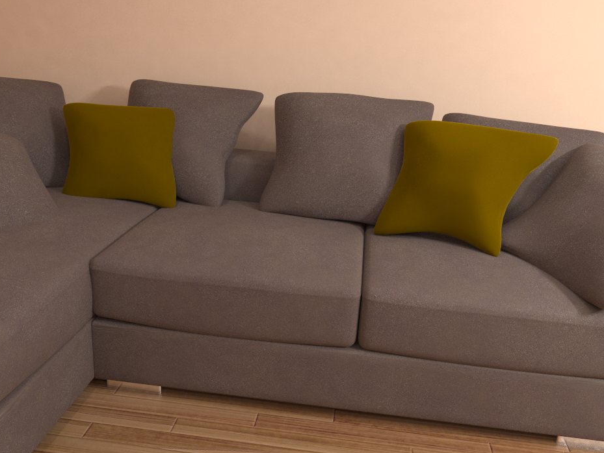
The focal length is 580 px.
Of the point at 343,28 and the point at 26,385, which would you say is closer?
the point at 26,385

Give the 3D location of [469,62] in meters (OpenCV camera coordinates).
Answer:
(0.90, -0.88, 3.09)

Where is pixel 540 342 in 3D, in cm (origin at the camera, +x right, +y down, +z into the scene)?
(81, 40, 197)

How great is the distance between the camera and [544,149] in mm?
2328

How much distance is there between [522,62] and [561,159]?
2.68ft

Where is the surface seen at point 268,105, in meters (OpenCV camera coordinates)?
(-0.19, -0.69, 3.29)

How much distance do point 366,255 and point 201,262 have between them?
2.20 feet

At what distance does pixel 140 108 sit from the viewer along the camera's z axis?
2851 mm

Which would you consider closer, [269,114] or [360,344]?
[360,344]

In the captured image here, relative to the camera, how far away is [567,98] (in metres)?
3.08

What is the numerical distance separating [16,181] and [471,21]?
91.9 inches

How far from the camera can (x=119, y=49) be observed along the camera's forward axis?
3289 millimetres

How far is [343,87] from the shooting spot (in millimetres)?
3205

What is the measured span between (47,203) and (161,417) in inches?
40.3

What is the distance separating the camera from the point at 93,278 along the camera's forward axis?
6.92 ft

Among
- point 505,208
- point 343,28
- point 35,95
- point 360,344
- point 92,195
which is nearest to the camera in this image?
point 360,344

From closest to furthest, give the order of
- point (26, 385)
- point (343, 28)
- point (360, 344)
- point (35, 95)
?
point (26, 385)
point (360, 344)
point (35, 95)
point (343, 28)

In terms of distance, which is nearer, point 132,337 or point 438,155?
point 132,337

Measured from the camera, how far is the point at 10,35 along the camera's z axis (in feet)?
11.0

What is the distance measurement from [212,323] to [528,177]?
4.86 feet

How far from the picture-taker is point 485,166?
2.31 m

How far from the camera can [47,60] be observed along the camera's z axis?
11.0ft

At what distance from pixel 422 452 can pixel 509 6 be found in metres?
2.25
